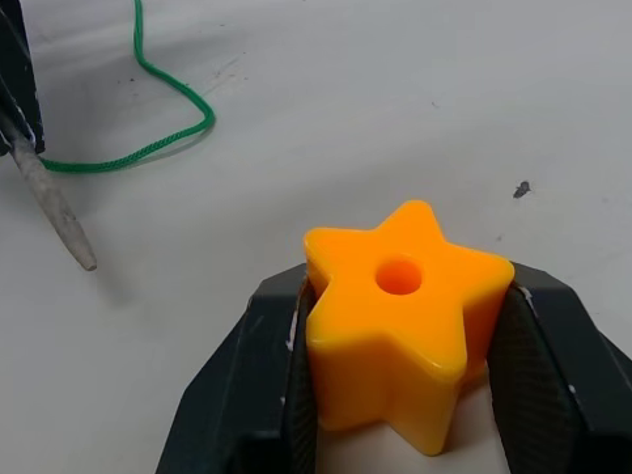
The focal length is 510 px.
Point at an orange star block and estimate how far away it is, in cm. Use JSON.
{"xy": [403, 317], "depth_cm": 7.4}
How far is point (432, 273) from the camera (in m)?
0.081
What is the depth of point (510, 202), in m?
0.126
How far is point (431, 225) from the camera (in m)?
0.090
